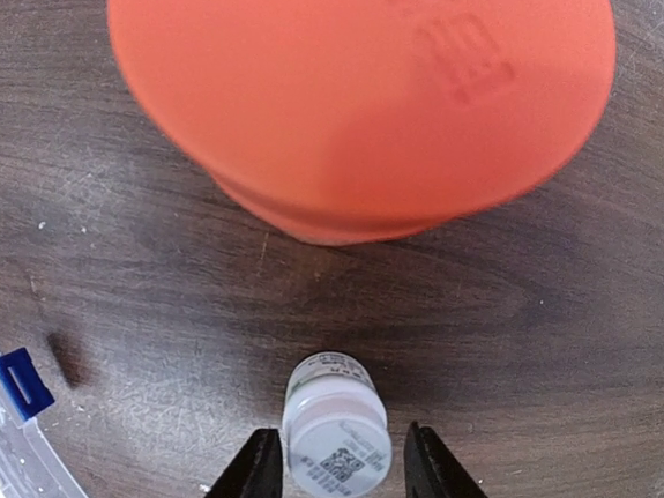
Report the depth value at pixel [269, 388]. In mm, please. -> 133
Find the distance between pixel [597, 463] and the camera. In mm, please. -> 141
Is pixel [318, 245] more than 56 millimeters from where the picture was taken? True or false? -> true
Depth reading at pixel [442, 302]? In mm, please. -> 136
